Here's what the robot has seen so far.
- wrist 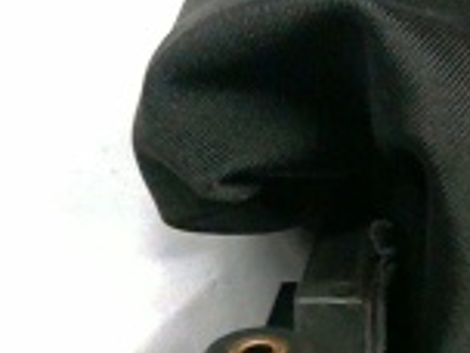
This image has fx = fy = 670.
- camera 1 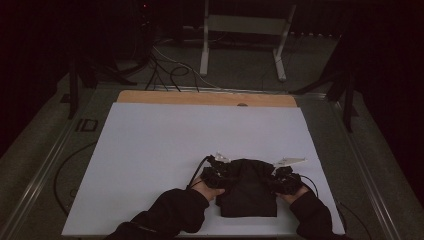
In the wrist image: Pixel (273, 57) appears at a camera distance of 0.078 m.
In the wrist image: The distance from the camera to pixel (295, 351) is 0.069 m.
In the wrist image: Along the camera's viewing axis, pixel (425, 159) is 0.067 m out.
